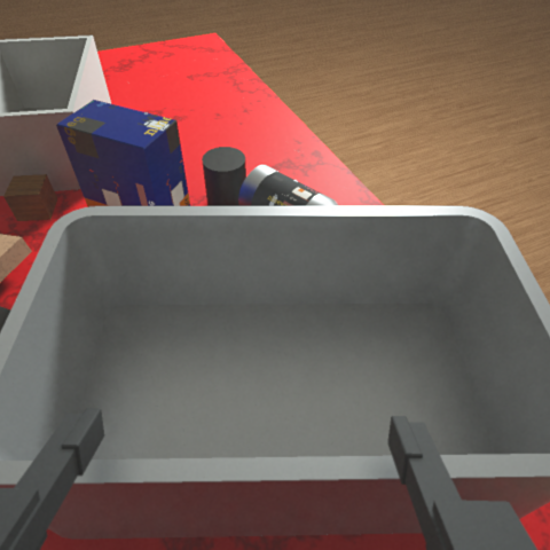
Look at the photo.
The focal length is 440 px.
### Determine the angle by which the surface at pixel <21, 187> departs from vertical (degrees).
Around 90°.

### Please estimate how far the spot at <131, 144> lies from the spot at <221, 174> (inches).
Around 4 inches.

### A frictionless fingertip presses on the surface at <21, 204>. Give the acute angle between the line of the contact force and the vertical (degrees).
Around 90°.

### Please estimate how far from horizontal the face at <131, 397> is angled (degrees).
Around 0°.

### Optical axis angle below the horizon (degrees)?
Around 48°.

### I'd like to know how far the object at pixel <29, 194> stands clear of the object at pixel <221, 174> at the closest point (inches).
Around 6 inches.

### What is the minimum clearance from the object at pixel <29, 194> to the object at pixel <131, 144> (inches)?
Around 2 inches.

